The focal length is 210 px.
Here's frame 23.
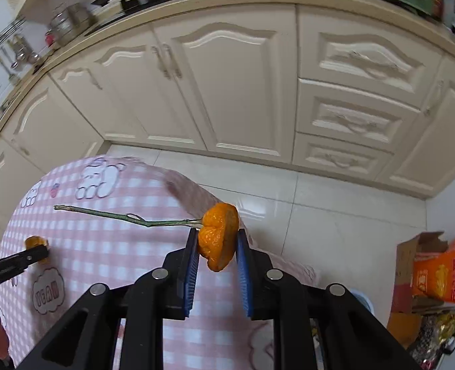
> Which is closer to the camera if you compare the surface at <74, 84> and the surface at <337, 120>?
The surface at <337, 120>
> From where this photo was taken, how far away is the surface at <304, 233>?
0.819 meters
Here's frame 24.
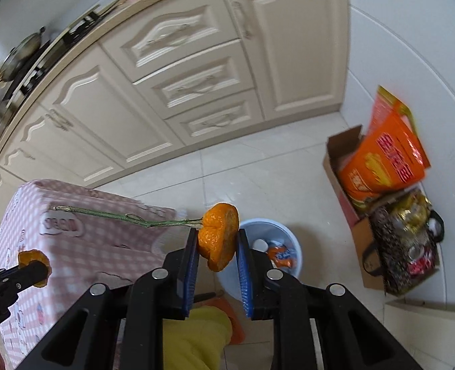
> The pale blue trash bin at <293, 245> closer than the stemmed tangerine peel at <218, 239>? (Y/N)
N
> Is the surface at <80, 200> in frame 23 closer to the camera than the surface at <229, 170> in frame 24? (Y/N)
Y
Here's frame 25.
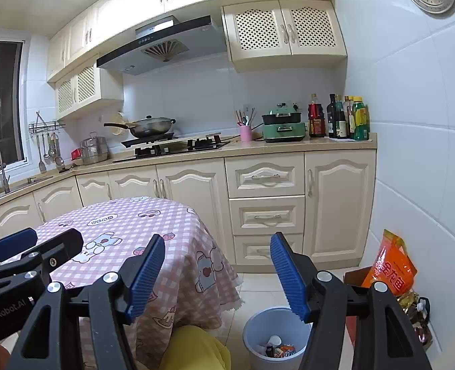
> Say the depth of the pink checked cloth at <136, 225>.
0.452 meters
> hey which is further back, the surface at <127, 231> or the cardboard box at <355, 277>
The cardboard box at <355, 277>
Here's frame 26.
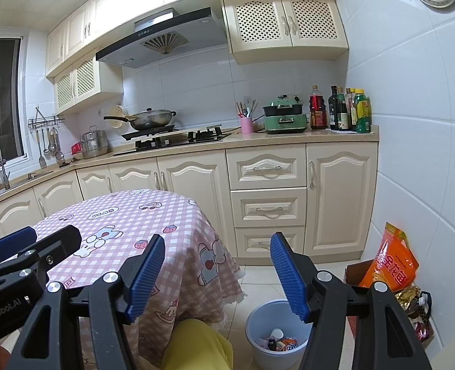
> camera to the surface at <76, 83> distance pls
1.346 meters
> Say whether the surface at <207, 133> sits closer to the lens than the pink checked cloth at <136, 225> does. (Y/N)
N
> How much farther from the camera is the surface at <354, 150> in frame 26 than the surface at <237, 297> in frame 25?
0.389 meters
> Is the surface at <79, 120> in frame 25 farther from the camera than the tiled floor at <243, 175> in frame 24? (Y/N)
Y
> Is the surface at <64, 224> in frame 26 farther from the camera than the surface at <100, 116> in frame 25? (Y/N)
N
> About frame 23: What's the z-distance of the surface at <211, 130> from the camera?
0.847 meters
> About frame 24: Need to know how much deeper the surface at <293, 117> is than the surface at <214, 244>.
0.832 meters
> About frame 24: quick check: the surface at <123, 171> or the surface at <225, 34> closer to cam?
The surface at <225, 34>
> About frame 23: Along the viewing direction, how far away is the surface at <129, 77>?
0.657 meters
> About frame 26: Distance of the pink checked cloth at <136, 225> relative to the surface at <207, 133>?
1.006 meters
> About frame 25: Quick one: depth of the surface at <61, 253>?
0.090 meters
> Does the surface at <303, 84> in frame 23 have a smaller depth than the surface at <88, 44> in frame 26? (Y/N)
Y
